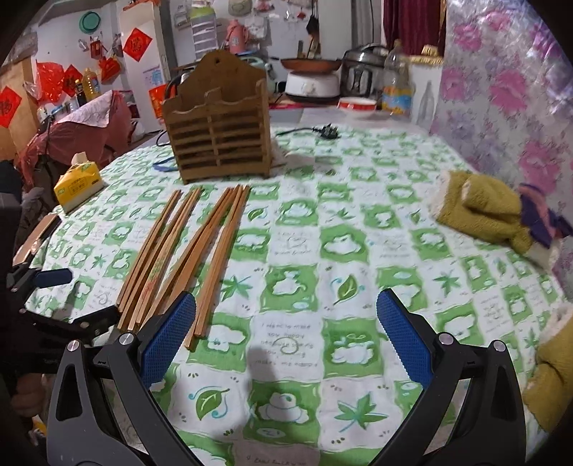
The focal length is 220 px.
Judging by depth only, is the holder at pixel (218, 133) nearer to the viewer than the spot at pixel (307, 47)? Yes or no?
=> yes
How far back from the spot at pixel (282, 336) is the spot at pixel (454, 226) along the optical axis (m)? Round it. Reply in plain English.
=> 0.06 m.
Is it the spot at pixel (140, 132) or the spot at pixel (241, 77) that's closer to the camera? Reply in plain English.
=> Looks like the spot at pixel (241, 77).
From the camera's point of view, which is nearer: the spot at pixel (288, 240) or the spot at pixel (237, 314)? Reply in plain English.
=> Closer: the spot at pixel (237, 314)
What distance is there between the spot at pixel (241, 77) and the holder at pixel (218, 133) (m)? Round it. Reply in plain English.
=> Approximately 0.09 m.
